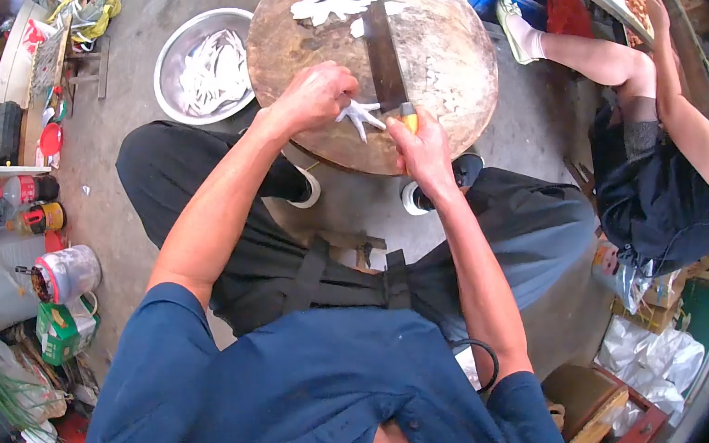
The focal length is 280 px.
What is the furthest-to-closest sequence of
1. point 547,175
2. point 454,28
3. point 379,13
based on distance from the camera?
1. point 547,175
2. point 454,28
3. point 379,13

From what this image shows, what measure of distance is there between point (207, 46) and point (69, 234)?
877 millimetres

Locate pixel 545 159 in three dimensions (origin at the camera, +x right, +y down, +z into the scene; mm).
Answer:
(714, -214, 850)

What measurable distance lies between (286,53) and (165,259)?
36.2 centimetres

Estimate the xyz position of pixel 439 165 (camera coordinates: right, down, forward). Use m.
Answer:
(0.104, -0.066, 0.328)

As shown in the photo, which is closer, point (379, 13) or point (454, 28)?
point (379, 13)

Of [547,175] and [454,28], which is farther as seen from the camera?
[547,175]

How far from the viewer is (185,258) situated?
256 millimetres

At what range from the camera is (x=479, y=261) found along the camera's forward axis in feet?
1.030

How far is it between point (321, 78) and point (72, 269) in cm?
92.5

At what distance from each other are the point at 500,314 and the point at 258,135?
13.94 inches

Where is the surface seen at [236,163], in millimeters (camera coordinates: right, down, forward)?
(-128, -63, 284)

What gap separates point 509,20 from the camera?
22.50 inches

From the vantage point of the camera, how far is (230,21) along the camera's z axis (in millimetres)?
624

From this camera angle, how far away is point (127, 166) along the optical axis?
255mm

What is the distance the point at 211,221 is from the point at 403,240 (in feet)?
2.001

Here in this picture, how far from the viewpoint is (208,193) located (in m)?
0.270

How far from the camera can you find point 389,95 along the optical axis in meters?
0.388

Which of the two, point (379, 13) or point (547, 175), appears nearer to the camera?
point (379, 13)

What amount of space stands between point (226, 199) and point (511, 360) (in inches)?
14.99

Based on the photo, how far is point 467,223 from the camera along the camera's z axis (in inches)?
12.73

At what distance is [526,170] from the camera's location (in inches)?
32.84

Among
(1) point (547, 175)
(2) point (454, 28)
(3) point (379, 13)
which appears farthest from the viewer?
(1) point (547, 175)
